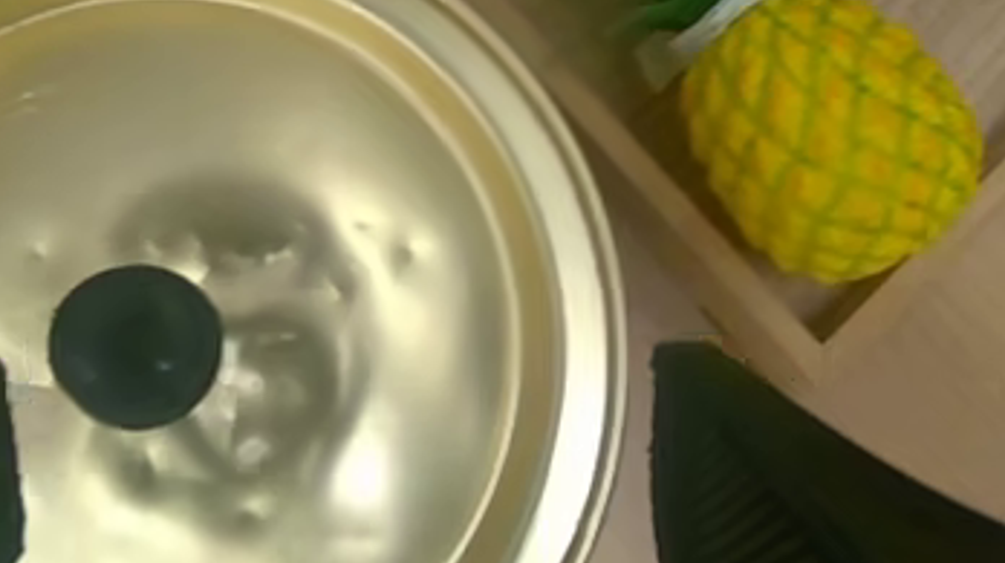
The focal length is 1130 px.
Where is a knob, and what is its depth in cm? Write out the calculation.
Position in the image: (134, 345)
Endpoints: (47, 349), (223, 349)
Size in pixels = 223 - 47 = 176 px
Real size: about 2.9 cm
Distance = focal length * real size / size in pixels = 1130 * 2.9 / 176 = 18.6 cm
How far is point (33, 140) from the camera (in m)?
0.203
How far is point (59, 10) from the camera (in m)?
0.207
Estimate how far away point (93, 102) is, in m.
0.206
